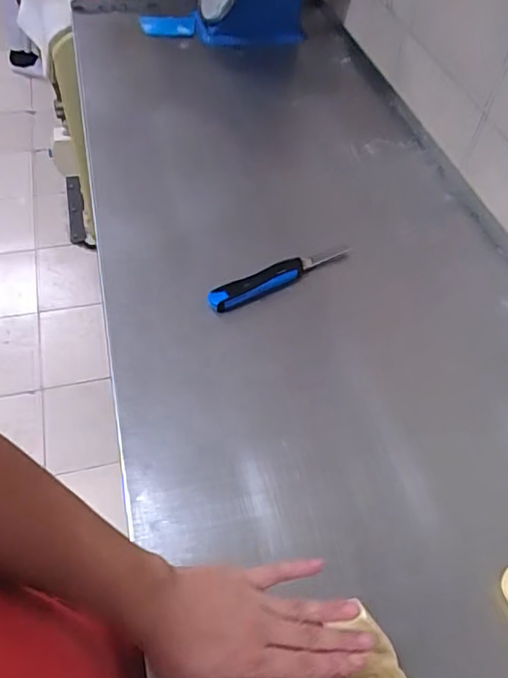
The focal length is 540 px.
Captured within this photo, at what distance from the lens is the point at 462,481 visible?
63.9 centimetres

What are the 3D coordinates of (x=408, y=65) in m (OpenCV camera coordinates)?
(0.347, -0.614, 1.214)

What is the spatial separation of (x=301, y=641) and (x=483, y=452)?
34.8 centimetres

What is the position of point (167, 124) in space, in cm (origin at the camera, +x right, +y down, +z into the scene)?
(-16.6, -41.1, 103.6)

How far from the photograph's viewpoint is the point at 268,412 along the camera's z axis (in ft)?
2.148

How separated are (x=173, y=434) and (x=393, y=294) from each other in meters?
0.369

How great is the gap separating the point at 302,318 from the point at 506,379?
0.278 metres

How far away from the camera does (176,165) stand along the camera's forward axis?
40.10 inches

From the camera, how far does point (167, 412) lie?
0.645m

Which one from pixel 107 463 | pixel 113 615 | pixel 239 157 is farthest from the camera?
pixel 107 463

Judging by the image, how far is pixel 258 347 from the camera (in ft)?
2.326

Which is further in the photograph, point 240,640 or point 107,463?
point 107,463

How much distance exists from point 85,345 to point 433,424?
1.302 m

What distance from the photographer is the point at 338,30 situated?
1.341 meters

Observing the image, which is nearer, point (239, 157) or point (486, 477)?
point (486, 477)

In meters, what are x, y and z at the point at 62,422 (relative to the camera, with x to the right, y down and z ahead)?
(-0.563, 0.247, 1.587)

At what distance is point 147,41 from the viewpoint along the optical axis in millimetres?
1244

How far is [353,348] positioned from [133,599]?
1.401ft

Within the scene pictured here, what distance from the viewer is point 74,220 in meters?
2.098

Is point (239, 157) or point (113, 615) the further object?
point (239, 157)

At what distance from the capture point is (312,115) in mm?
1075

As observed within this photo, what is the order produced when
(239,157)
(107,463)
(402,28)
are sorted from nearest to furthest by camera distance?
(239,157)
(402,28)
(107,463)

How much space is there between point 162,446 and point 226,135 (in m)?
0.682
